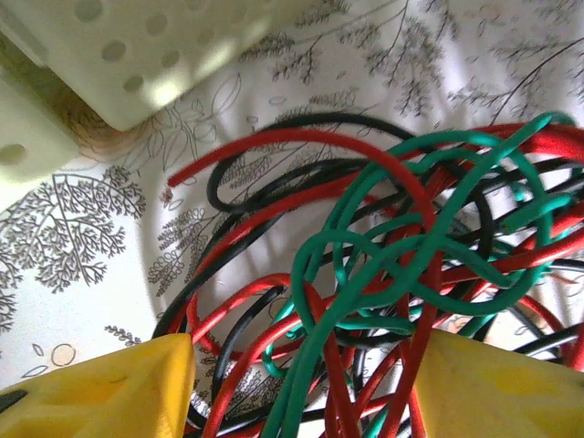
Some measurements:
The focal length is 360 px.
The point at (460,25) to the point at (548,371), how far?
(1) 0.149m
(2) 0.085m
1

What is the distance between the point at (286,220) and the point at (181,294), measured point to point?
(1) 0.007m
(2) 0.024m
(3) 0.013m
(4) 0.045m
4

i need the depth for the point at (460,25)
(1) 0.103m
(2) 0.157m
2

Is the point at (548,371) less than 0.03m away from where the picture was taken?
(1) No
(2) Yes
1

